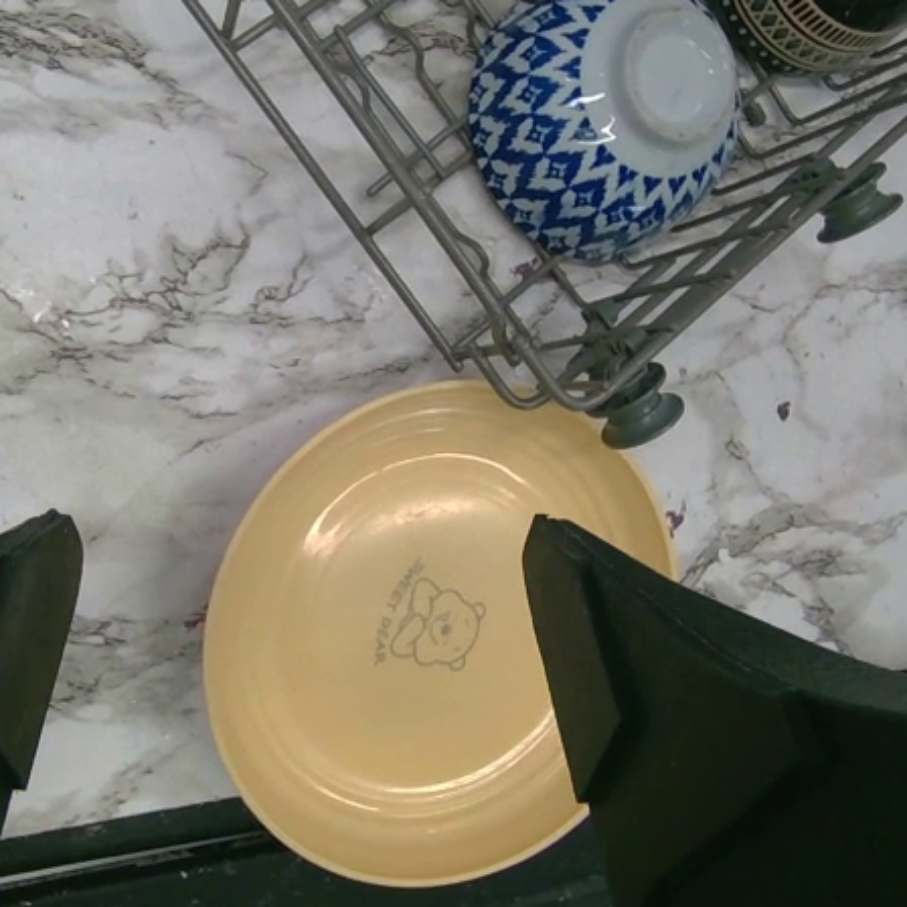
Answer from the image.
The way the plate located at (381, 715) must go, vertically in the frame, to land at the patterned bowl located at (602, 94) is up.
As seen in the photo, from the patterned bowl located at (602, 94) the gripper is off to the left.
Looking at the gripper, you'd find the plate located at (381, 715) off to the right in this shot.
